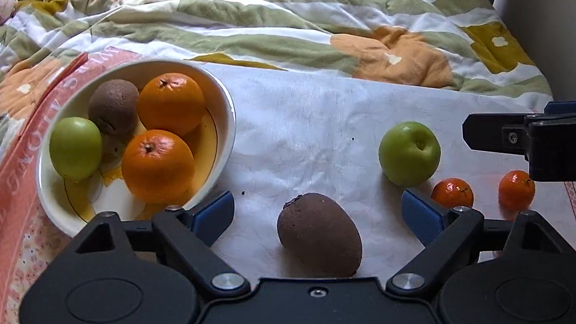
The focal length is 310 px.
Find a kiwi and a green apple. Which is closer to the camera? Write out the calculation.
Kiwi: at (317, 231), depth ≈ 19.1 cm
Green apple: at (410, 150), depth ≈ 22.9 cm
Comparison: 19.1 < 22.9
Closer to the camera: kiwi
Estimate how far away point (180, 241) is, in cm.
7.7
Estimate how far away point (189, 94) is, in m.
0.242
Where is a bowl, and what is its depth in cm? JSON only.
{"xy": [69, 203], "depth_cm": 19.5}
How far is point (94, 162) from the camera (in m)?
0.210
